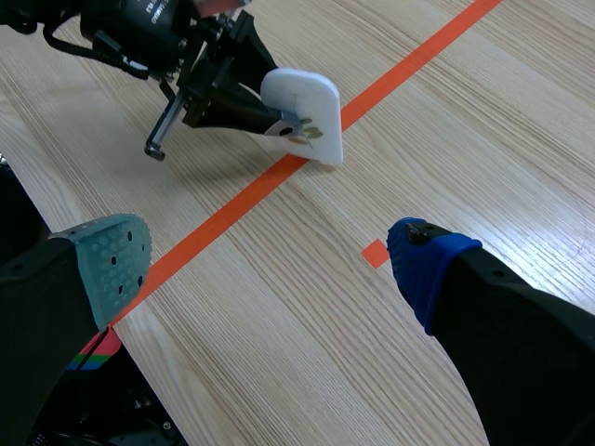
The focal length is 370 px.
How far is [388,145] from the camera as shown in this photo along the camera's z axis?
13.52 inches

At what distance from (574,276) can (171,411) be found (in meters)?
0.340

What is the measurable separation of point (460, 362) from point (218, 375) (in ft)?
0.792

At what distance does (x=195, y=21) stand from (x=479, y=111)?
0.266 metres

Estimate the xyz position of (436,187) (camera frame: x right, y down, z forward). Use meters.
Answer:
(0.120, -0.030, 0.326)

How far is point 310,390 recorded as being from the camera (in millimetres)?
280

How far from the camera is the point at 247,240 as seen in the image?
1.063ft

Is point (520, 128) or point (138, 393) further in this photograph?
point (520, 128)

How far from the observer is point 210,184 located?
345mm

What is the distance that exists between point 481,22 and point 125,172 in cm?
40.2

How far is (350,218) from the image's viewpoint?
0.323m

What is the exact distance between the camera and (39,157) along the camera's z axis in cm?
37.2

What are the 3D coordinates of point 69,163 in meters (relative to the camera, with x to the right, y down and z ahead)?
(-0.238, -0.058, 0.366)

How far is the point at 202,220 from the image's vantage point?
334 mm

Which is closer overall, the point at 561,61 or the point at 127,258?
the point at 127,258

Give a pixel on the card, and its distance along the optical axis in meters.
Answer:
(307,111), 0.287 meters

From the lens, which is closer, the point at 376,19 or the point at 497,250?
the point at 497,250

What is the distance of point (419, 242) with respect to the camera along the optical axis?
0.102 metres
